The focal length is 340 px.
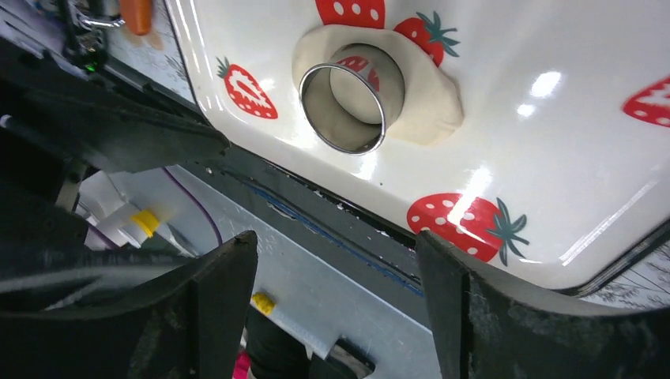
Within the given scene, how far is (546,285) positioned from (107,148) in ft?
0.949

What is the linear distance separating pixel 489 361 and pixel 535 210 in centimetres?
16.3

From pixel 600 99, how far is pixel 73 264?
0.732 ft

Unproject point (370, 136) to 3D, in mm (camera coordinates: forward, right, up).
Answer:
(225, 21, 37)

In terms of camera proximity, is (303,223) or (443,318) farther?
(303,223)

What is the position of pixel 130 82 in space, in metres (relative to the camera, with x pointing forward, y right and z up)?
(0.421, -0.258, 0.138)

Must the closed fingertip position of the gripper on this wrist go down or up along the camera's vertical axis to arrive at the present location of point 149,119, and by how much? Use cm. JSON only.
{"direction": "up", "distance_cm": 5.1}

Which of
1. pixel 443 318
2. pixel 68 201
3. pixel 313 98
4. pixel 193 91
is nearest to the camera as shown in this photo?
pixel 443 318

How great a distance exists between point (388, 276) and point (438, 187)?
0.497 ft

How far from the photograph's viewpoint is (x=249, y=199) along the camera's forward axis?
0.437 metres

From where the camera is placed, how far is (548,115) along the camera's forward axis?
0.172m

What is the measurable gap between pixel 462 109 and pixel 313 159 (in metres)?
0.146

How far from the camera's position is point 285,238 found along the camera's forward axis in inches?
17.96

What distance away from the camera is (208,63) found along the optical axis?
0.995 ft

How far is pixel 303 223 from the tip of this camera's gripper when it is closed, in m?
0.248

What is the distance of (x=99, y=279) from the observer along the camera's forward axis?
0.396ft

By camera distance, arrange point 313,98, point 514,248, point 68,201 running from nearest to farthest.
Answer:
point 68,201, point 313,98, point 514,248

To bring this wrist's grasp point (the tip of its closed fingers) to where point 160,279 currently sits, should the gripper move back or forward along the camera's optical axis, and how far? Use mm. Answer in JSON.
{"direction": "back", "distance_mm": 60}

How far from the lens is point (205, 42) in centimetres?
28.8

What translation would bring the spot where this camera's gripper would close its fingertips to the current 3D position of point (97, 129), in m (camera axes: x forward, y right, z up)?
(0.000, -0.106, 0.046)

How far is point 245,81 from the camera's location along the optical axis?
0.291 m

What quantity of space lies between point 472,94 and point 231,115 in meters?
0.234

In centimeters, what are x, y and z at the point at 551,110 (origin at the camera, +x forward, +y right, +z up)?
(17.0, 10.7, 4.2)

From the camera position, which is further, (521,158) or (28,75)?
(521,158)

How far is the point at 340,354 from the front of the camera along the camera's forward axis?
60.7 centimetres

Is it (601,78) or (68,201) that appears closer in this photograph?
(601,78)

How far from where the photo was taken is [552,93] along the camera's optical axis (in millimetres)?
165
